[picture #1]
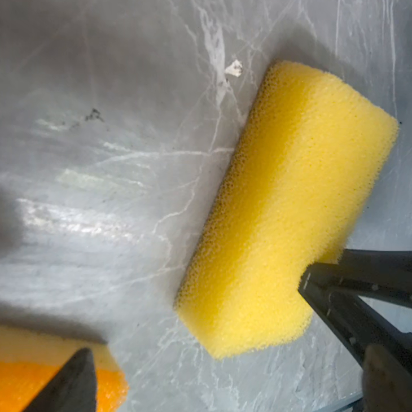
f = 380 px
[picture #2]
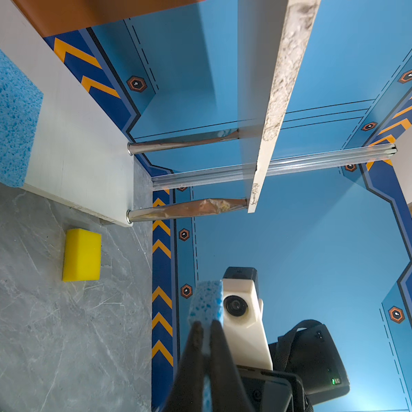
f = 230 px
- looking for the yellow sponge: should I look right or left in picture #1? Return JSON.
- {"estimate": "right"}
